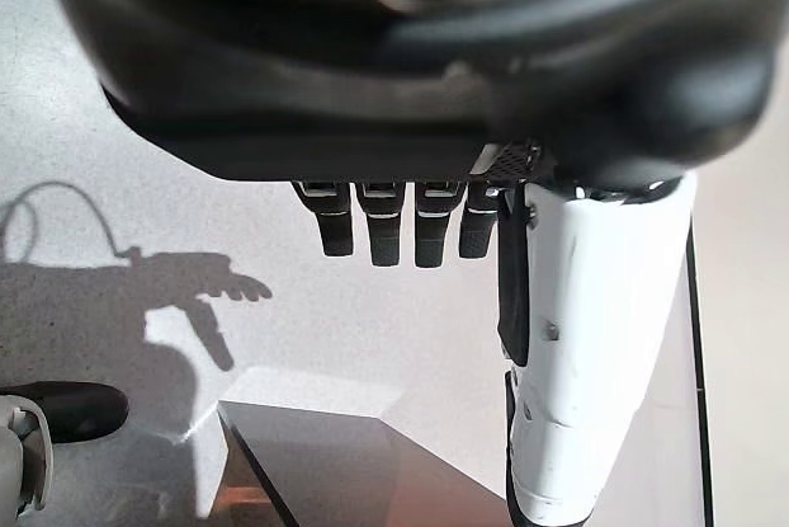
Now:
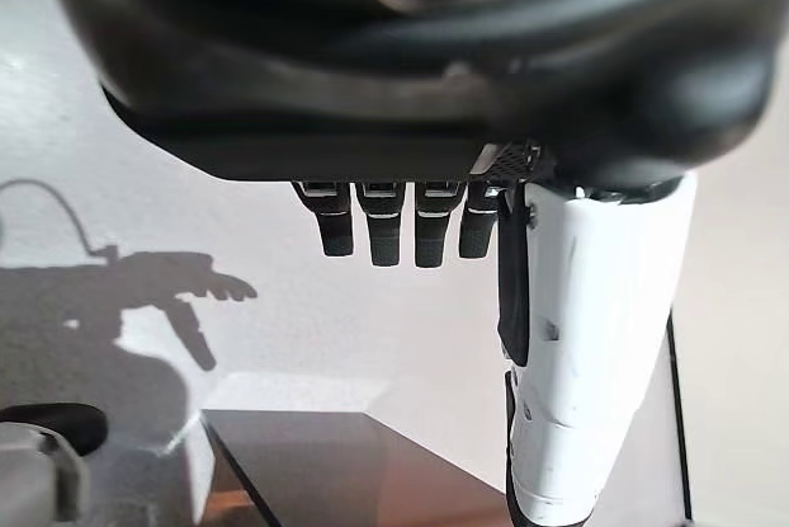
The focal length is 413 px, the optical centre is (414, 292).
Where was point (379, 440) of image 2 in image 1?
[394, 447]
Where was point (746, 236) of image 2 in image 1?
[785, 268]
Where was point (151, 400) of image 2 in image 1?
[171, 388]
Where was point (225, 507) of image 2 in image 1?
[235, 502]
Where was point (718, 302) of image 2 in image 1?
[752, 335]
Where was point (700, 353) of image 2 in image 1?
[731, 387]
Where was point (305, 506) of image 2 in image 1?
[317, 504]
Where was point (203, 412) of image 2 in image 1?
[221, 403]
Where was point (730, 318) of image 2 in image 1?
[764, 352]
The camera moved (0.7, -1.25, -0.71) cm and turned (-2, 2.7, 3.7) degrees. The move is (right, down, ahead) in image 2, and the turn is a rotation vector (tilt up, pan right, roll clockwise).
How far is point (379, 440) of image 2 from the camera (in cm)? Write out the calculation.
Match in image 1: (394, 447)
Lens distortion: small
Corrected for the turn = (394, 447) rotated by (2, -2.7, -3.7) degrees = (384, 433)
Shift in y = 433 - 440 = -7 px, too small to triangulate
Depth by eye ≈ 58.1 cm
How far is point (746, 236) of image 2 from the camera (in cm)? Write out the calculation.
Match in image 1: (785, 268)
Lens distortion: small
Corrected for the turn = (785, 268) rotated by (2, -2.7, -3.7) degrees = (750, 232)
Shift in x = 750 - 746 = 4 px, too small to triangulate
Depth by eye ≈ 135.9 cm
